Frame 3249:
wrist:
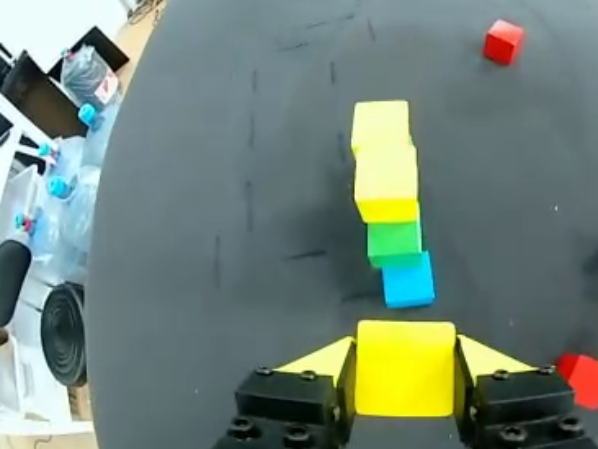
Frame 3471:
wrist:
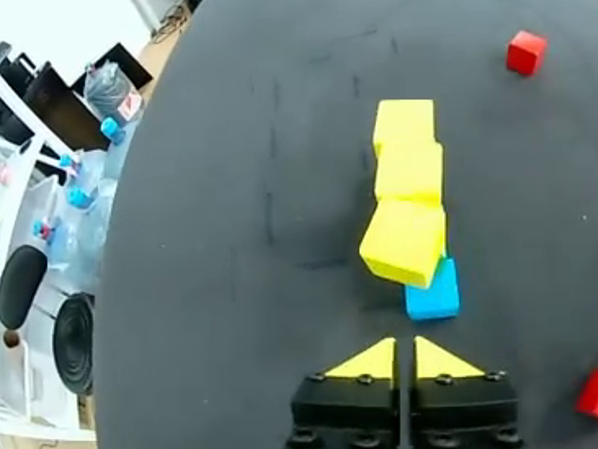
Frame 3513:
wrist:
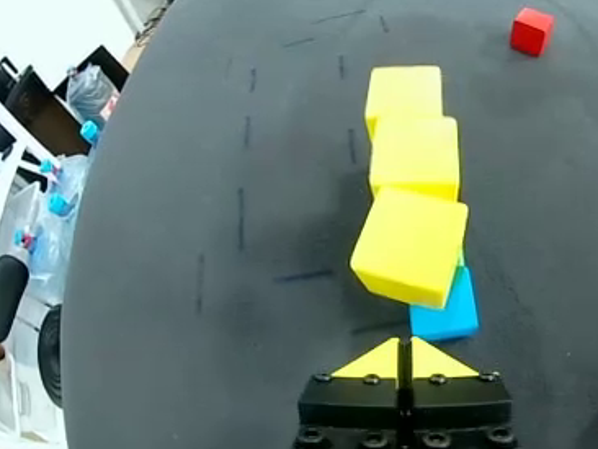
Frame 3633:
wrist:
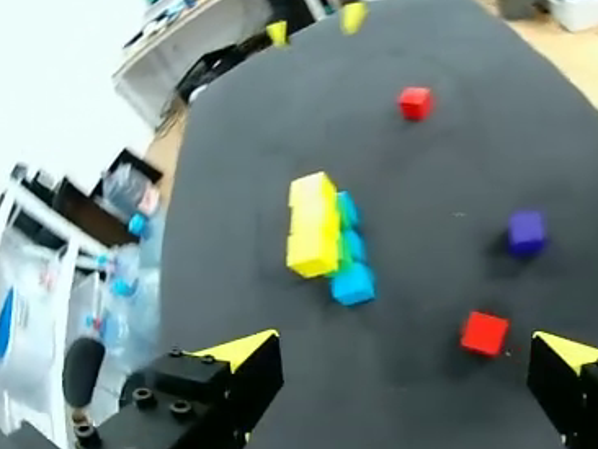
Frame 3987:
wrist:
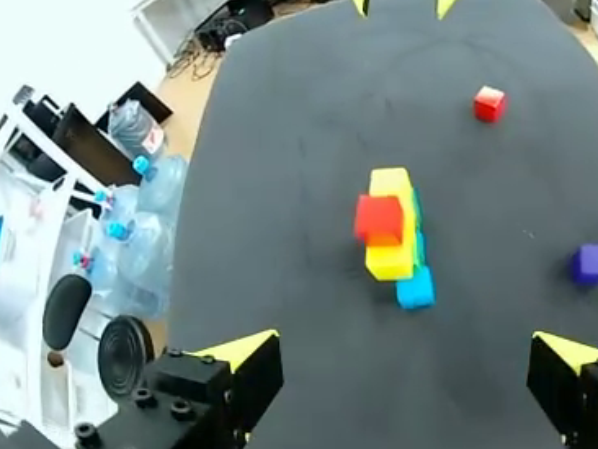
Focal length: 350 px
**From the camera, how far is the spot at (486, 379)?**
25.4 cm

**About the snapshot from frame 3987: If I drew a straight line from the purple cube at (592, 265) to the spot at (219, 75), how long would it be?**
73.8 cm

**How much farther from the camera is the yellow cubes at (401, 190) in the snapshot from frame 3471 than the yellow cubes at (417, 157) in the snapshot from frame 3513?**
4.0 cm

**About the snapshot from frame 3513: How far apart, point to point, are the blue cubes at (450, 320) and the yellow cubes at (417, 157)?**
7.8 cm

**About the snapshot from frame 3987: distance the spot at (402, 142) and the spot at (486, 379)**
29.4 cm

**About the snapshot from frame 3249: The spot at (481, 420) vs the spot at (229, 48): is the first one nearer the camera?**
yes

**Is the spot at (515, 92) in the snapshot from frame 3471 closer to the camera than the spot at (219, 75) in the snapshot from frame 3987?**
yes

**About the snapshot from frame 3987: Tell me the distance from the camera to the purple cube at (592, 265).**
22.2 cm

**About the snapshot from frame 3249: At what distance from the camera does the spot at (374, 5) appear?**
34.3 cm

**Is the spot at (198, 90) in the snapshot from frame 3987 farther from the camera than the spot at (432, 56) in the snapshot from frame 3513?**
yes

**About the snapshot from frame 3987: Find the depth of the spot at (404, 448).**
26.1 cm

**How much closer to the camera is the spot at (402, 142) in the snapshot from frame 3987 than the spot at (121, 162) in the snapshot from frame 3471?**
68.7 cm

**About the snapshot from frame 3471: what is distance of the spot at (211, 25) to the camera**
49.7 cm

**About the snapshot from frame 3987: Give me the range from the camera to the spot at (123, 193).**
137.7 cm

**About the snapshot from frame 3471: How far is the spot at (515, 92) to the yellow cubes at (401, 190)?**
20.5 cm

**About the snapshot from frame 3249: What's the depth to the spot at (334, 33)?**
34.1 cm

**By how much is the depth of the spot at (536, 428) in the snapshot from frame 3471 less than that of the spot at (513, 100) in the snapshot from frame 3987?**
21.7 cm

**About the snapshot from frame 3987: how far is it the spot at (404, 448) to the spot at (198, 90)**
246.5 cm

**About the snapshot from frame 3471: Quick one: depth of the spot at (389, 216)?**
14.7 cm

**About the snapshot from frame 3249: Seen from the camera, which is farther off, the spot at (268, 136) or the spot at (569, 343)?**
the spot at (268, 136)

